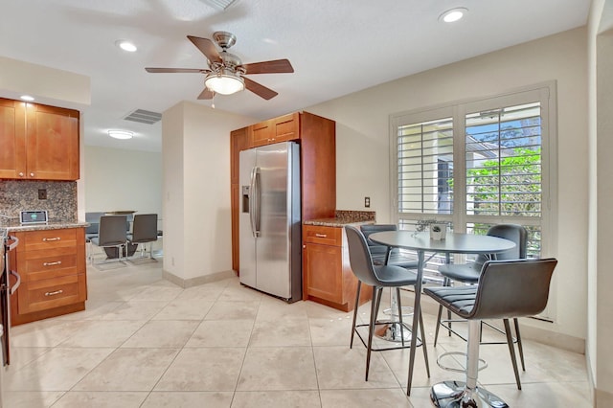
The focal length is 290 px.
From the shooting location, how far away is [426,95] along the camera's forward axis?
3021 millimetres

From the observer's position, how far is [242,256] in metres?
3.86

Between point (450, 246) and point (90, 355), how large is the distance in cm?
269

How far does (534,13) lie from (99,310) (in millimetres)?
4705

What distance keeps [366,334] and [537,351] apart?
1.30 meters

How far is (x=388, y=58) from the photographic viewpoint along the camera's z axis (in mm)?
2738

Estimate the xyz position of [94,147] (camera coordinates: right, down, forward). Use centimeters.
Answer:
(-513, -135, 700)

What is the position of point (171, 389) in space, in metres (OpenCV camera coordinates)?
(-0.85, 1.17, 1.83)

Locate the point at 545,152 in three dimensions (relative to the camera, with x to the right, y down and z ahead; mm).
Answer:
(1921, -412, 2328)

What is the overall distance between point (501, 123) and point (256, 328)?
2874 millimetres

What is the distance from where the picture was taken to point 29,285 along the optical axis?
8.98 ft

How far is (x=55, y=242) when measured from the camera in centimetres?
288

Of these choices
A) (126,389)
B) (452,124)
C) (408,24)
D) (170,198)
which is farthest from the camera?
(170,198)

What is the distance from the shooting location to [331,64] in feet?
9.39

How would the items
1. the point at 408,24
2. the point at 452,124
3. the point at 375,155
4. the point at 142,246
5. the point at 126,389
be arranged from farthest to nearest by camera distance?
the point at 142,246 > the point at 375,155 > the point at 452,124 > the point at 408,24 > the point at 126,389

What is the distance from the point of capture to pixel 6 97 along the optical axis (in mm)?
2809

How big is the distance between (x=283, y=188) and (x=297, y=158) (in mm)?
385

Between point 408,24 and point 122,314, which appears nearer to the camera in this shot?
point 408,24

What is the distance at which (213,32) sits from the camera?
2.30 metres

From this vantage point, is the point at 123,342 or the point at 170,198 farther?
the point at 170,198

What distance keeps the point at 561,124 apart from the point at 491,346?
6.07 ft

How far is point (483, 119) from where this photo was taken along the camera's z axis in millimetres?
2648
